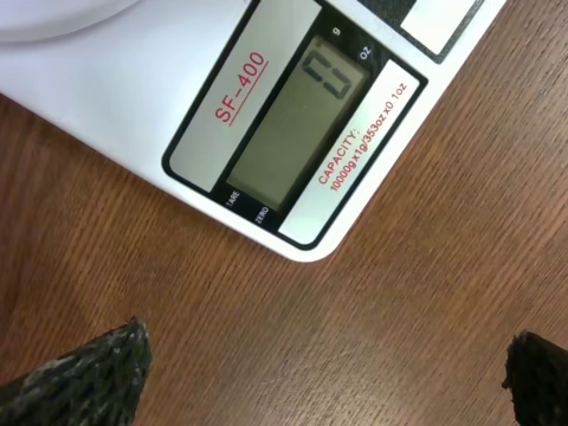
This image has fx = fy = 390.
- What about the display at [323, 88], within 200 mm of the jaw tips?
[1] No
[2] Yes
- 2
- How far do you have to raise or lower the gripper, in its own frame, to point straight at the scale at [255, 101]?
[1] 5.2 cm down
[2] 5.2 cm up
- 2
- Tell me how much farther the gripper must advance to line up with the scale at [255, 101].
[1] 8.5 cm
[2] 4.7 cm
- 2
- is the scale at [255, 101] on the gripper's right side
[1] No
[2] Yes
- 1
